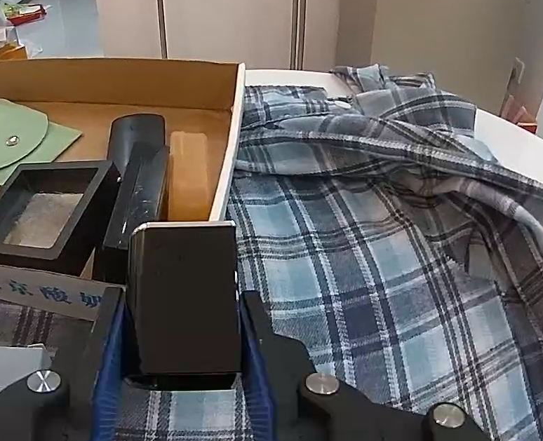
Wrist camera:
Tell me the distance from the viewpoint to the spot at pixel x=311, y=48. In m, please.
about 1.611 m
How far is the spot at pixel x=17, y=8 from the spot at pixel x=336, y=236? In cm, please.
about 339.3 cm
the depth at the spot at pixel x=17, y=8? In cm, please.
about 254.4 cm
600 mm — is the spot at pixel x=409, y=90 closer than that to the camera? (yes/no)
yes
